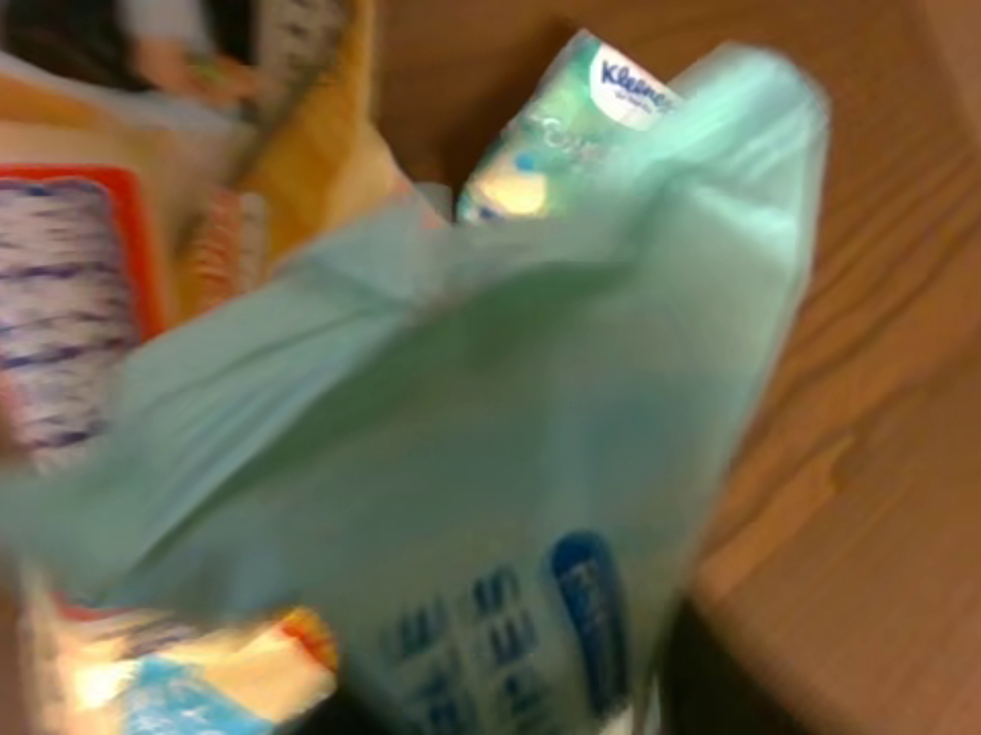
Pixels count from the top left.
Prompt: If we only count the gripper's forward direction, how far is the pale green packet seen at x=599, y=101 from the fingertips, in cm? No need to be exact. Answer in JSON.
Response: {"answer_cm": 15}

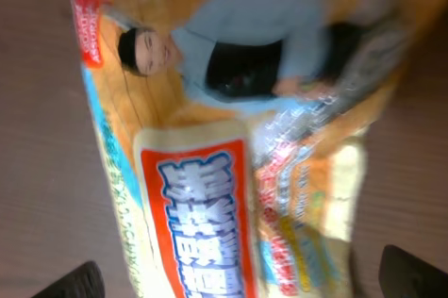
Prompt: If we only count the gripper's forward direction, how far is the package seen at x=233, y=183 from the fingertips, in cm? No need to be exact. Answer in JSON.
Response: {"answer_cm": 3}

